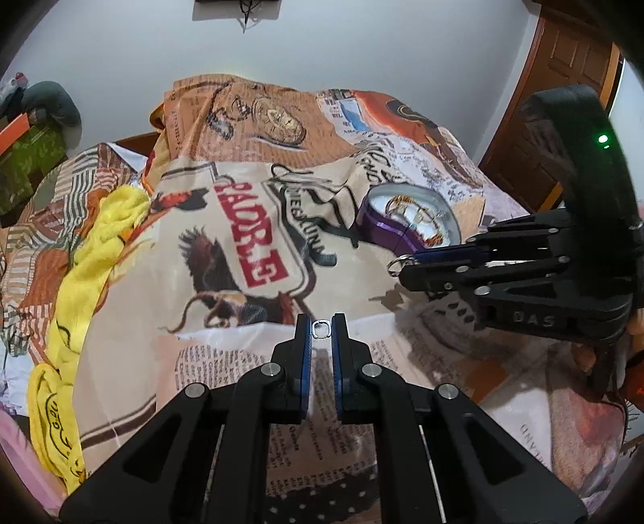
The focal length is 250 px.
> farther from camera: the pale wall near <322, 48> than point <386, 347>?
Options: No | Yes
Yes
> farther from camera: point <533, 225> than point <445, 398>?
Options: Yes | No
Yes
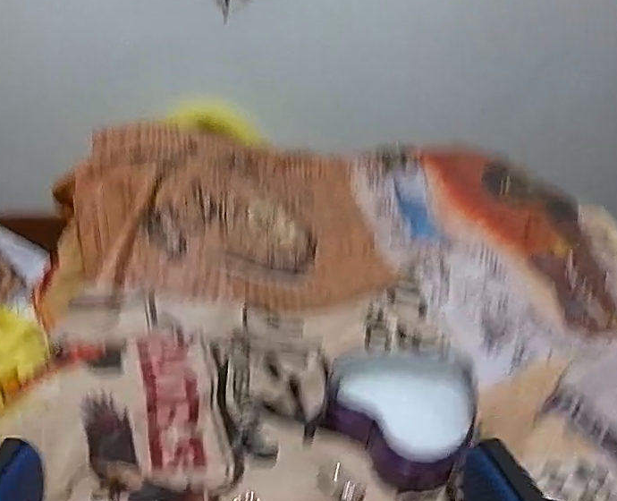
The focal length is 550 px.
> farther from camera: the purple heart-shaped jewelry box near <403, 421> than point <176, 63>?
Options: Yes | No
No
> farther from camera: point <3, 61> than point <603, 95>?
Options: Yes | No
No
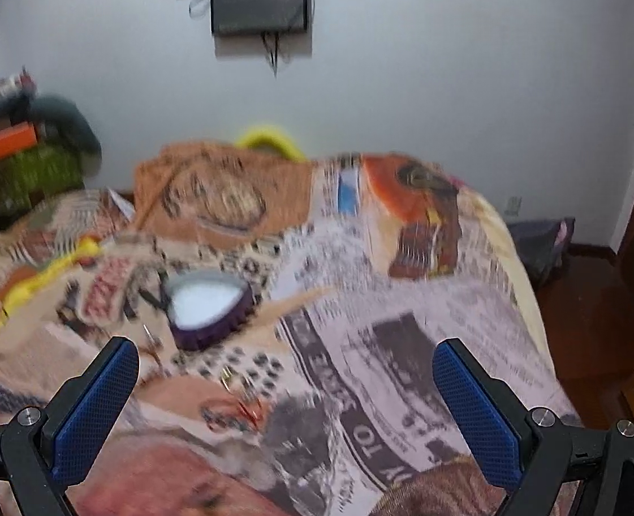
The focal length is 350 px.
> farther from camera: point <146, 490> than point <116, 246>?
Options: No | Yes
No
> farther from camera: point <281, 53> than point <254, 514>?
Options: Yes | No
Yes
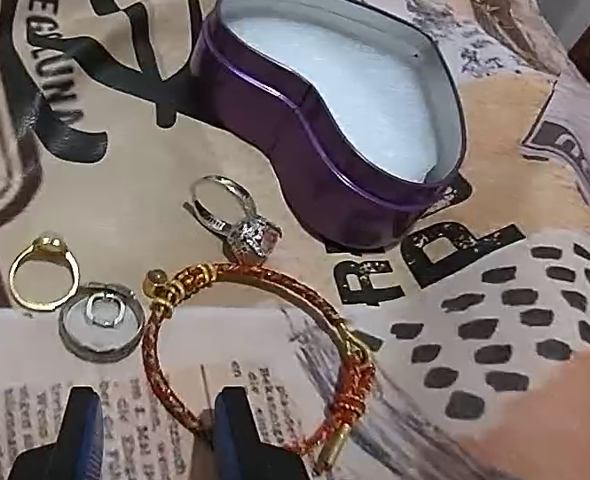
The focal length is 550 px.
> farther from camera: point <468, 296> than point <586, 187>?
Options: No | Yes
No
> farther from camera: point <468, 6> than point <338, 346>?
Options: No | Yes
Yes
